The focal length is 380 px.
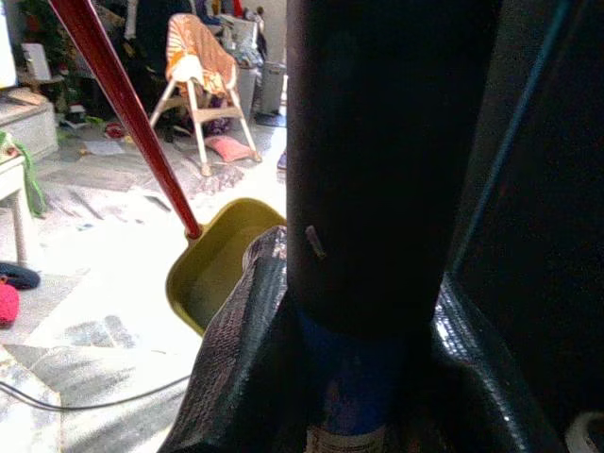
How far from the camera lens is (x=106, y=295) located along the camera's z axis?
3.956 feet

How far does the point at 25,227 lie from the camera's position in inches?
47.09

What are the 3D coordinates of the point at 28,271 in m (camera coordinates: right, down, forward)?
(-0.841, 0.152, 1.184)

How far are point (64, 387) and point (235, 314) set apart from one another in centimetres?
108.3

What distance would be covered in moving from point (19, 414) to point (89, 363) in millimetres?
165

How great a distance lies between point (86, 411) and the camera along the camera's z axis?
0.874 meters

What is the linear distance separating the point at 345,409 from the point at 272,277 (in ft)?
0.086

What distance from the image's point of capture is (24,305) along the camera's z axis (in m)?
1.118

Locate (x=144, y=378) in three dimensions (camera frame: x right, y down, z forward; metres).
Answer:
(-0.397, 0.396, 0.969)

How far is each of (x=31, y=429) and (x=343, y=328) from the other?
1049mm

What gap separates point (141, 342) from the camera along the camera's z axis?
3.509 feet

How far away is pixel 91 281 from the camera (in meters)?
1.251

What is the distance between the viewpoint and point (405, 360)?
63 mm

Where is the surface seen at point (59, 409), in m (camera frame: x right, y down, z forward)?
(-0.546, 0.422, 0.869)

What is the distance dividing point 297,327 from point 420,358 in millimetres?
20

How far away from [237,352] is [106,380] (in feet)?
3.524

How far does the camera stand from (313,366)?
0.065 meters

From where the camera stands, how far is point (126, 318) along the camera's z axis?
1140 mm
